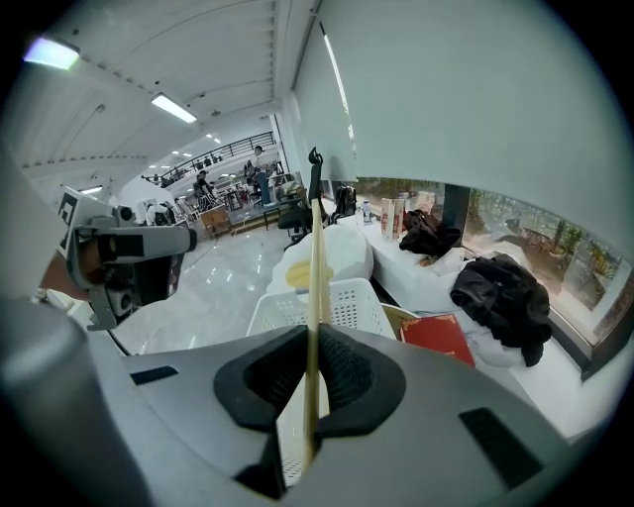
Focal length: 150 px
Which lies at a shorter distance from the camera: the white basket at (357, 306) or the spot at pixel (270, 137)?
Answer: the white basket at (357, 306)
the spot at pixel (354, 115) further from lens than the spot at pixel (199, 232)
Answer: no
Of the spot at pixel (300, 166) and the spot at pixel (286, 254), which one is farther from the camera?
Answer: the spot at pixel (300, 166)
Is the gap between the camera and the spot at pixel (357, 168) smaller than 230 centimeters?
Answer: yes
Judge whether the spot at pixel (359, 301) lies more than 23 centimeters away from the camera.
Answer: yes
